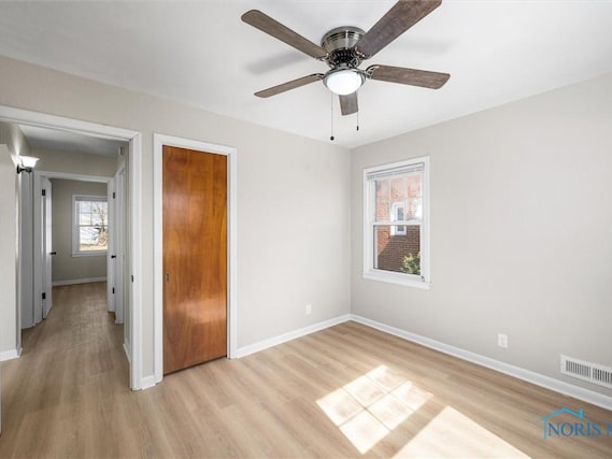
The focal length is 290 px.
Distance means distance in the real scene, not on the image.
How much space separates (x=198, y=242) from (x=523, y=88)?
127 inches

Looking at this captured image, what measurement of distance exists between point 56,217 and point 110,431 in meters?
6.83

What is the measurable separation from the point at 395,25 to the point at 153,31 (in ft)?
4.69

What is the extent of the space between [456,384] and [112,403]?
2.85 meters

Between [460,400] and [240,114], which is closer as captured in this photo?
[460,400]

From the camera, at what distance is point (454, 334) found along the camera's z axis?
3.05m

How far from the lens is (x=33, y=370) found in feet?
9.24

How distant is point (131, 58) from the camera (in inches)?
80.2

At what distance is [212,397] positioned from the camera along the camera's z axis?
2.38 metres

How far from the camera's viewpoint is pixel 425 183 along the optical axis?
330cm

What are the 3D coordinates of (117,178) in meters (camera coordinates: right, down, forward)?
(-2.58, -0.69, 4.02)

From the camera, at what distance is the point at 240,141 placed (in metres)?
3.13

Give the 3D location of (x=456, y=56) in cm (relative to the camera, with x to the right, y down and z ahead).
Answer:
(104, -119, 195)

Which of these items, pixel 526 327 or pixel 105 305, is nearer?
pixel 526 327

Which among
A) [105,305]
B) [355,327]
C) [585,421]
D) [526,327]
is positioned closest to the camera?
[585,421]

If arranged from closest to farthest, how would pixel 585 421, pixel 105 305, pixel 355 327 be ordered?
pixel 585 421 < pixel 355 327 < pixel 105 305

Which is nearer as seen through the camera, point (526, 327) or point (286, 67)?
point (286, 67)

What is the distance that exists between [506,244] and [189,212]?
10.0 feet

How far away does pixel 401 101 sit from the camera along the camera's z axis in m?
2.67

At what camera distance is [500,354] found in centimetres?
270

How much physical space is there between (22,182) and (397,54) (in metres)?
4.64

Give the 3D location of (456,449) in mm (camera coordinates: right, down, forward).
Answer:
(945, 1381, 1776)

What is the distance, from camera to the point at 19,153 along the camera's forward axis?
3.77 meters
